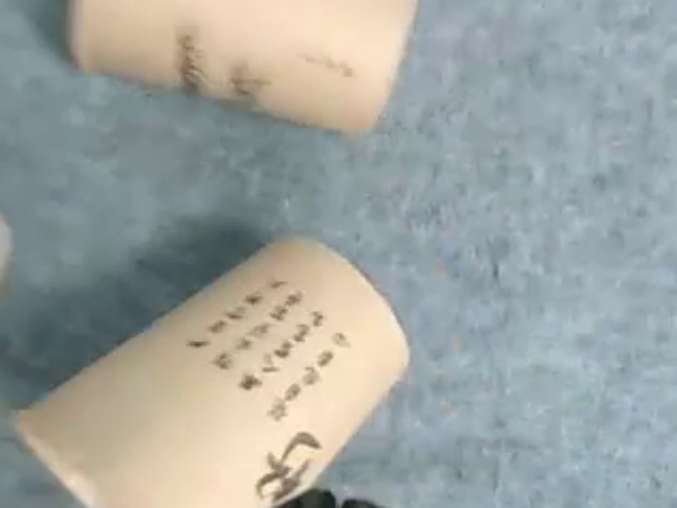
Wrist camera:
> Does pixel (43,502) lie beyond 0.59 m of the camera? Reply YES or NO.
NO.
> depth of pixel (176,216)
About 0.313 m.
> Is pixel (180,1) nearer than 0.49 m to the camera or not? Reply YES or NO.
YES.
> What's the distance from my viewpoint to pixel (208,329)?
About 0.238 m.
> If I drew a straight line from pixel (208,329) to pixel (161,208), how long would it be?
About 0.086 m.
> Report the depth value at pixel (161,208).
About 0.314 m.
> In the actual world, pixel (180,1) is how far from pixel (54,413)?
About 0.114 m.
> Camera distance of pixel (54,413)?
About 0.218 m.
